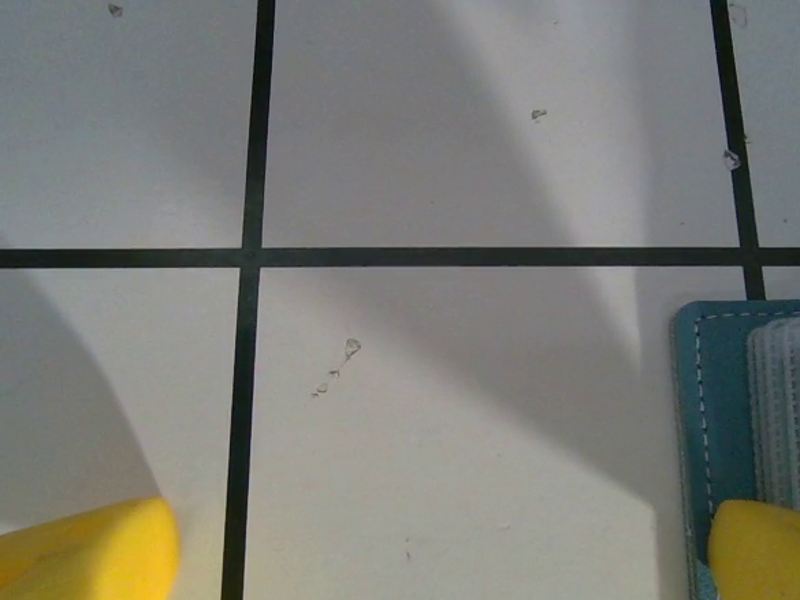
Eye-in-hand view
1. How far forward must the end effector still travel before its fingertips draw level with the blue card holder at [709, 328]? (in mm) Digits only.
24
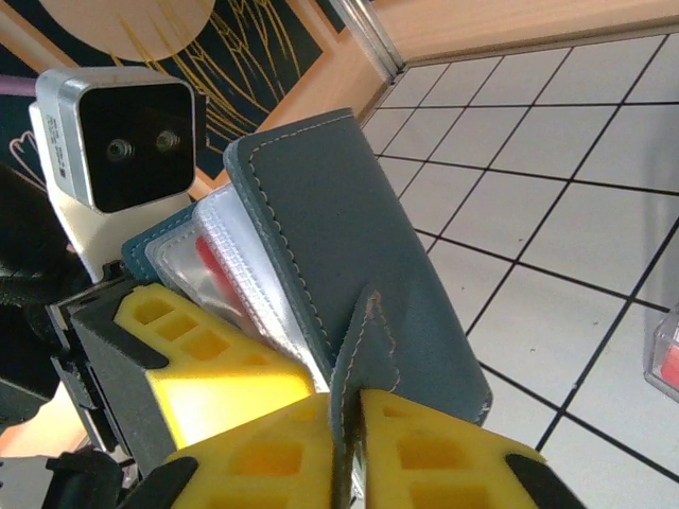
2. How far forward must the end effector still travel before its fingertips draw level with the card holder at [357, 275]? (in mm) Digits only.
23
